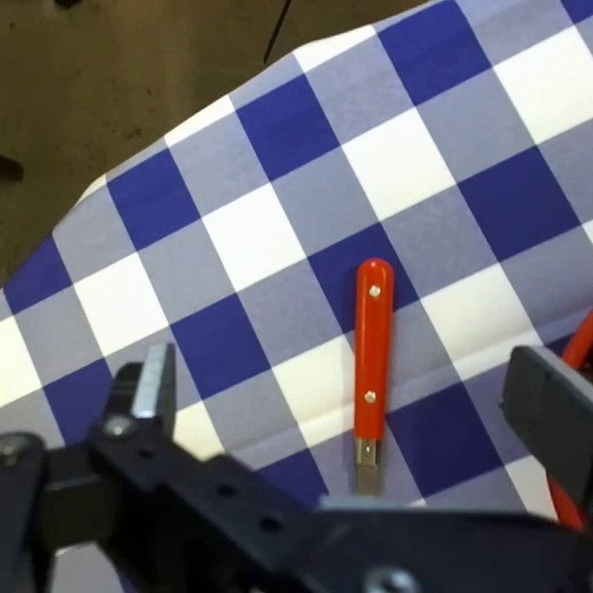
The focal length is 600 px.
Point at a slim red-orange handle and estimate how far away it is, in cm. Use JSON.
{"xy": [375, 273], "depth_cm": 29.4}
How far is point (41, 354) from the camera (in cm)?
34.1
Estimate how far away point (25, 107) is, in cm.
117.1
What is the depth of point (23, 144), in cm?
116.8
